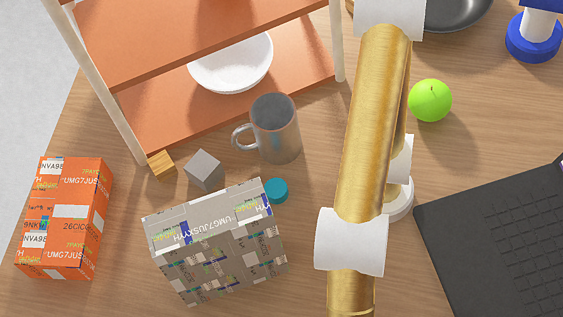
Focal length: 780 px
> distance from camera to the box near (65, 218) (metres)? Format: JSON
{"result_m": 1.129}
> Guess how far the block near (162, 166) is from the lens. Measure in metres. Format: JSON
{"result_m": 1.191}
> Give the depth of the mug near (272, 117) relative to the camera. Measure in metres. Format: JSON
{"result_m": 1.198}
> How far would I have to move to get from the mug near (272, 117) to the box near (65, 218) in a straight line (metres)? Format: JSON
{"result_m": 0.341}
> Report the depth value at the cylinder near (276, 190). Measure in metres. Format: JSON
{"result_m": 1.157}
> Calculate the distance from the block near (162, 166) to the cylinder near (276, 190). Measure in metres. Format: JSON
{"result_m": 0.181}
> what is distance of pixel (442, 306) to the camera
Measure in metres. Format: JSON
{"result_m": 1.073}
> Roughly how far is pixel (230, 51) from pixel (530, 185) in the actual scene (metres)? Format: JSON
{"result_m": 0.514}
